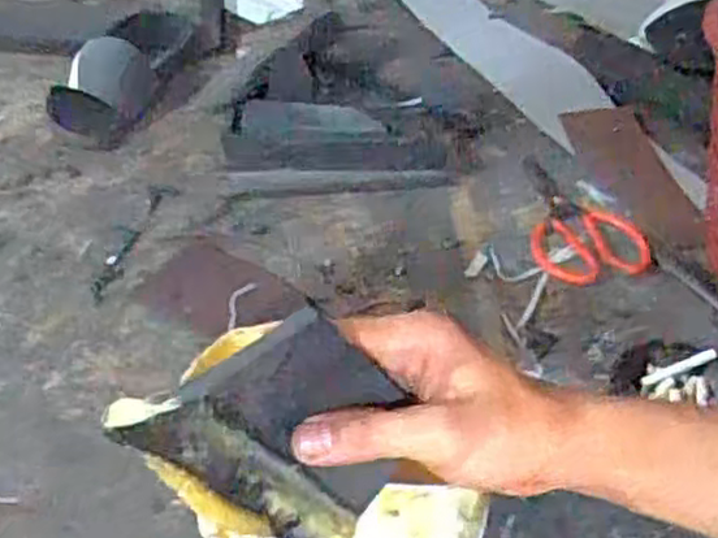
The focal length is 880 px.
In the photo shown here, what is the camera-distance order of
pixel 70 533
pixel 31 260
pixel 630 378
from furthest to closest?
1. pixel 31 260
2. pixel 630 378
3. pixel 70 533

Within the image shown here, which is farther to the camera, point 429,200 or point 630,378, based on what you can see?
point 429,200

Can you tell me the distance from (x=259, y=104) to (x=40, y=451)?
17.99 inches

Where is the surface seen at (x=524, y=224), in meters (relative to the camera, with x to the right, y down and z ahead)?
(0.163, -0.044, 0.853)

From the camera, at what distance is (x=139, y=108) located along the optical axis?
0.979 m

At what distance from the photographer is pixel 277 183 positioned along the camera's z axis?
93.2cm

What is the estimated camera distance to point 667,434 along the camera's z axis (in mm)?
380

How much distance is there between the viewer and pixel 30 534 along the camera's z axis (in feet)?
2.066

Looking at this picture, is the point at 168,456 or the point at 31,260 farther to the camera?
the point at 31,260

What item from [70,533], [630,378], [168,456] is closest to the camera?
[168,456]

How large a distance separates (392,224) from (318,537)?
1.703ft

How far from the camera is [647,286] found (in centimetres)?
77.9

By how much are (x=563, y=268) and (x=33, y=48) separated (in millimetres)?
819

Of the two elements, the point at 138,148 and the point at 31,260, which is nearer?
the point at 31,260

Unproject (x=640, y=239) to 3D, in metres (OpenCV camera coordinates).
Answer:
(0.268, -0.028, 0.826)

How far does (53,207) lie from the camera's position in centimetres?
90.2

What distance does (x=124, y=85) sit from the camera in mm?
972

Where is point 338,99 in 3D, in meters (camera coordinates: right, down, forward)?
(-0.022, -0.193, 0.991)

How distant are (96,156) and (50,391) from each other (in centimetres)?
32.2

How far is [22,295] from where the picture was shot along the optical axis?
0.806 metres

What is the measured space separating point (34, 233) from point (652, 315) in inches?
23.09

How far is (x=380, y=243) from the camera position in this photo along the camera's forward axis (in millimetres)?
870

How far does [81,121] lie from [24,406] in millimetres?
390
